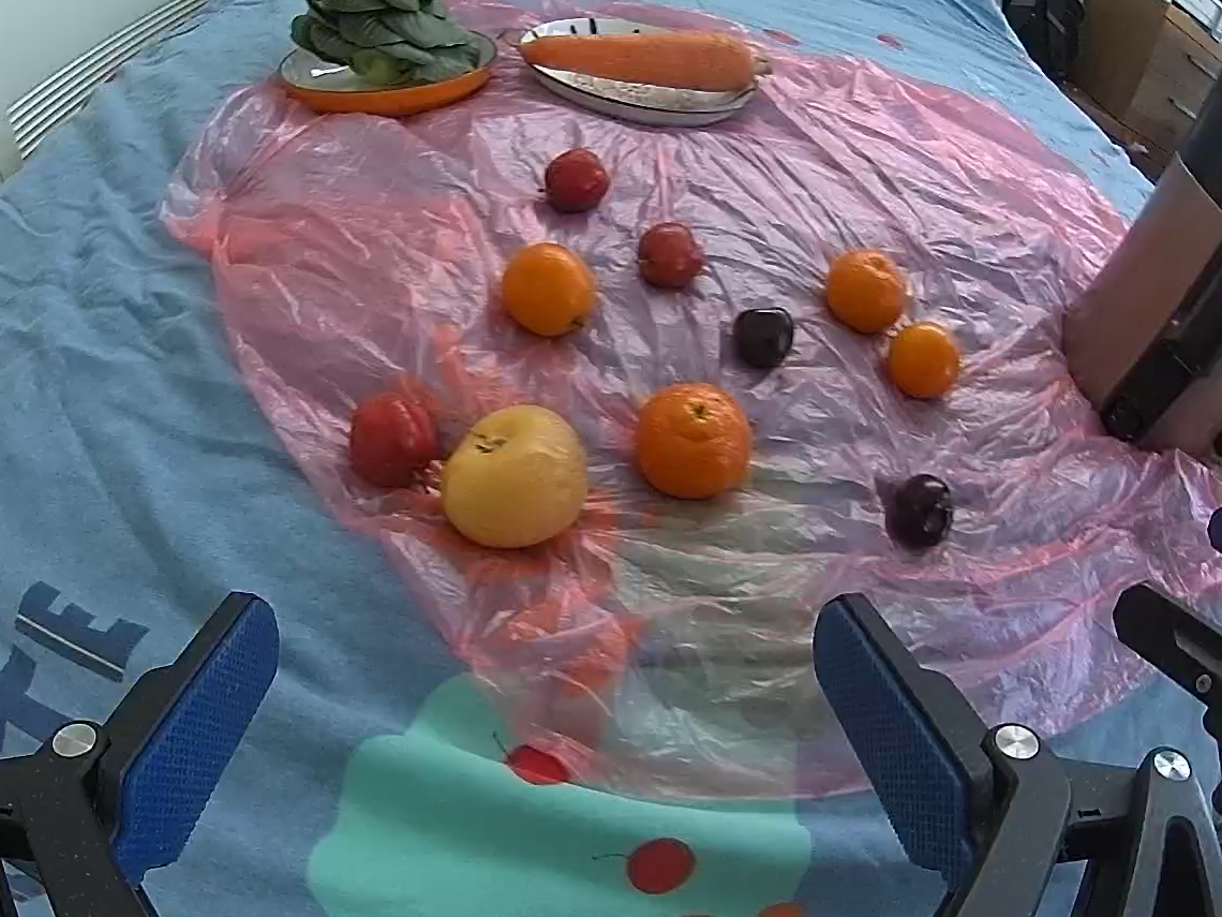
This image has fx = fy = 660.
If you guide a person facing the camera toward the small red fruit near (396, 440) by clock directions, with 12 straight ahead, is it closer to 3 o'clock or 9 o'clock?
3 o'clock
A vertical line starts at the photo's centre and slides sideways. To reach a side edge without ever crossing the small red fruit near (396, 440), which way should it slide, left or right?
right
